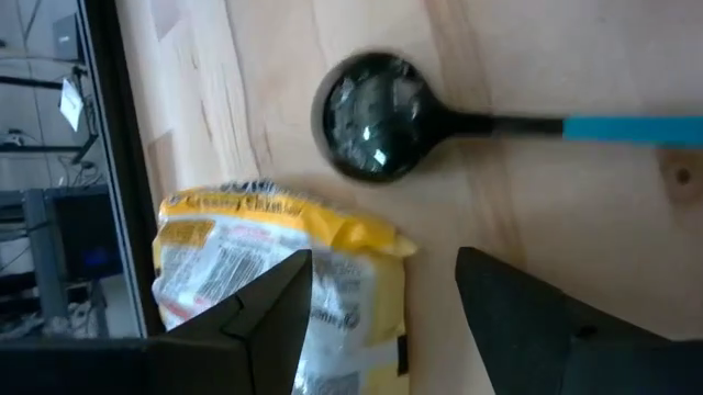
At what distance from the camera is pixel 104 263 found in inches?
86.11

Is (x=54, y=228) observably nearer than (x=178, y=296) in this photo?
No

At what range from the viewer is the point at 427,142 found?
3.71 inches

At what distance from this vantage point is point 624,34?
0.08 m

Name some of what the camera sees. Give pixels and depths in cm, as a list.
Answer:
- teal handle [632,130]: 7.4 cm

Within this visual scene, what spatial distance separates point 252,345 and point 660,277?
0.09 m

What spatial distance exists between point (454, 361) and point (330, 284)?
4.8cm

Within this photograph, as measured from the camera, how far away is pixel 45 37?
3152 millimetres

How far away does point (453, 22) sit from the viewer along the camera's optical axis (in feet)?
0.34

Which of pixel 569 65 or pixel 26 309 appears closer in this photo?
pixel 569 65

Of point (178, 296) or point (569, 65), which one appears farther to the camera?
point (178, 296)

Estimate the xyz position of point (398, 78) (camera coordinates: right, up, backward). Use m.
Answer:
(0.012, 0.034, -0.098)

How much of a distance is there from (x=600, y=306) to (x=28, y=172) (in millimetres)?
4415

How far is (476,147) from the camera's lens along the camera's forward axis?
0.338ft

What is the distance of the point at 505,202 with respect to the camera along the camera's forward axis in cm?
9.9

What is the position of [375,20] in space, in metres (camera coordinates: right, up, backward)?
(0.007, 0.061, -0.120)

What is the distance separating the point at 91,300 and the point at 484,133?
371.9 cm

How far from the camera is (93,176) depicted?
276.3 centimetres
